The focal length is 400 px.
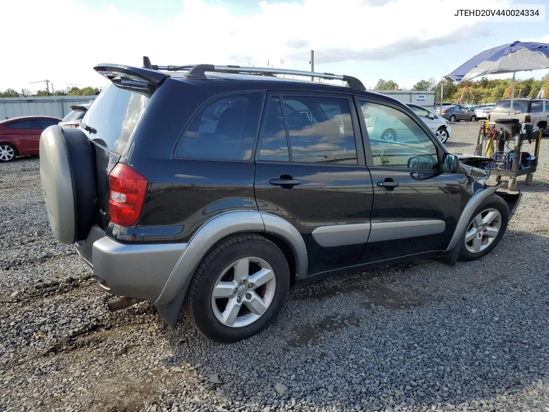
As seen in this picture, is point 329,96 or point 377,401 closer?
point 377,401

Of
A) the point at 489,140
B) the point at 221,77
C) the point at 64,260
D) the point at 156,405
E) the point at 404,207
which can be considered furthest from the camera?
the point at 489,140

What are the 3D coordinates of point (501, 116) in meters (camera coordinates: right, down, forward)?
(9.97, -3.95, 17.75)

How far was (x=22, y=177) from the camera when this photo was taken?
10.2 metres

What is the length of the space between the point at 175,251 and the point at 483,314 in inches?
99.9

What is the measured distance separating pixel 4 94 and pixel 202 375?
145ft

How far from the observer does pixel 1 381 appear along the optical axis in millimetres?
2486

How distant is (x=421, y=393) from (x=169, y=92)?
2.43m

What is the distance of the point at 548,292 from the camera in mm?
3680

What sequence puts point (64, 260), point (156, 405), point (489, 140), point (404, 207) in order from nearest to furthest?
1. point (156, 405)
2. point (404, 207)
3. point (64, 260)
4. point (489, 140)

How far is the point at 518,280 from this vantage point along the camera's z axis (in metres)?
3.93

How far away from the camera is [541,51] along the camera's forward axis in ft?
26.3

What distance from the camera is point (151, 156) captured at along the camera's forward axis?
96.6 inches

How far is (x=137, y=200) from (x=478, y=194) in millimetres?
3340

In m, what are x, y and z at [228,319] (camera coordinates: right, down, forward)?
(-0.32, 0.79, 2.80)

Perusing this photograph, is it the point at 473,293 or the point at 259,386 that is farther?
the point at 473,293

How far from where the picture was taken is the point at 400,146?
366cm

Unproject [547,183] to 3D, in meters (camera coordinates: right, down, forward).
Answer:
(5.73, -0.48, 8.47)

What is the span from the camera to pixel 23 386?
96.3 inches

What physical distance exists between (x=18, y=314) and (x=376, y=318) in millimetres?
2893

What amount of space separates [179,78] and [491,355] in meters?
2.83

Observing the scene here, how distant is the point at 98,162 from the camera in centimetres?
269

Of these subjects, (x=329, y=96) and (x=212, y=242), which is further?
(x=329, y=96)
